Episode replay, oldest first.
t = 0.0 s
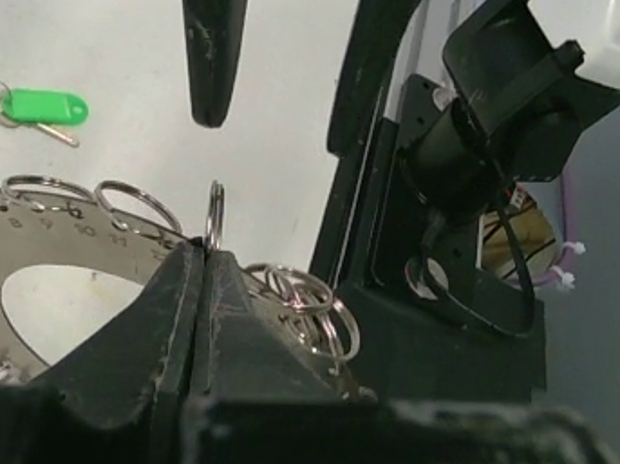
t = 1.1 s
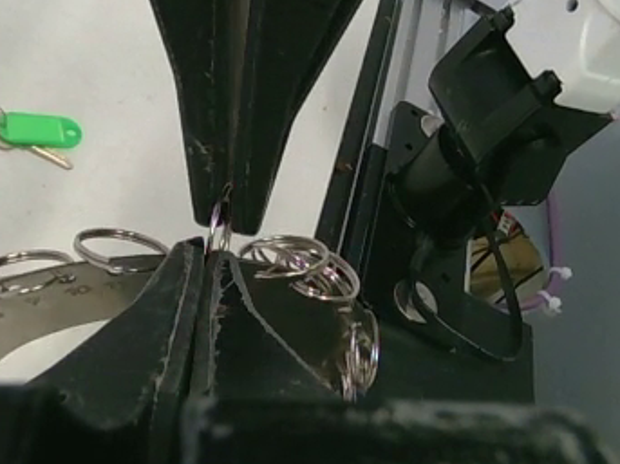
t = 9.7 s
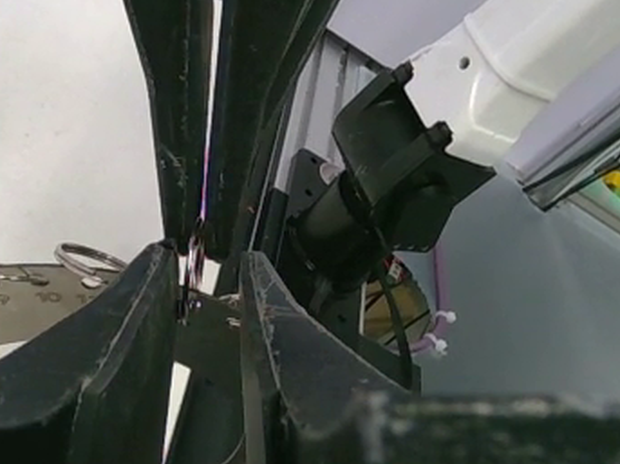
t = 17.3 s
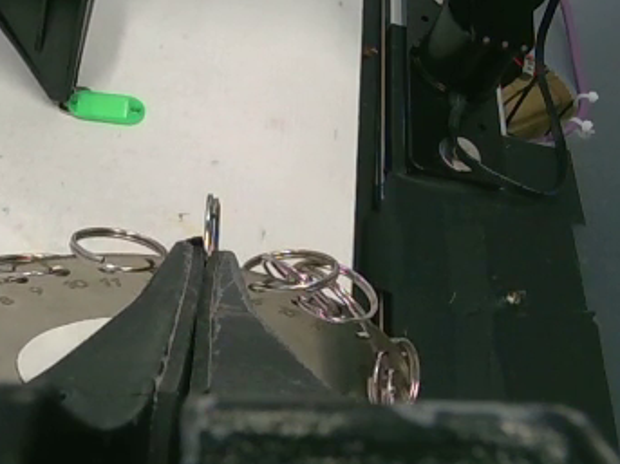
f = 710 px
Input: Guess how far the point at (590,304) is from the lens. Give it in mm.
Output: 473
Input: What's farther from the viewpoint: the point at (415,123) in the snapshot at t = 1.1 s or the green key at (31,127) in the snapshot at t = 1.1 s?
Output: point at (415,123) in the snapshot at t = 1.1 s
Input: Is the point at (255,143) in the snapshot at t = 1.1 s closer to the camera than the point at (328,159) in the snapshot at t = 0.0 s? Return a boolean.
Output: true
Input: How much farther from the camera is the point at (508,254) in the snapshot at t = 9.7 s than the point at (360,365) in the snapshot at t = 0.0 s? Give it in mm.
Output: 285
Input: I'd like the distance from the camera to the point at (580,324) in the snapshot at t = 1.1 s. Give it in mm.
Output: 520
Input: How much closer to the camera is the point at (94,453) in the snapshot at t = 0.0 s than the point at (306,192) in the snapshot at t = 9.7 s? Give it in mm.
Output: 499
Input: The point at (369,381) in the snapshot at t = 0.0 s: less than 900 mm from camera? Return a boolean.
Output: true
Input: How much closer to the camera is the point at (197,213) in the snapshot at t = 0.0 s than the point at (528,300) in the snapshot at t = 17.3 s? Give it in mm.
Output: 61
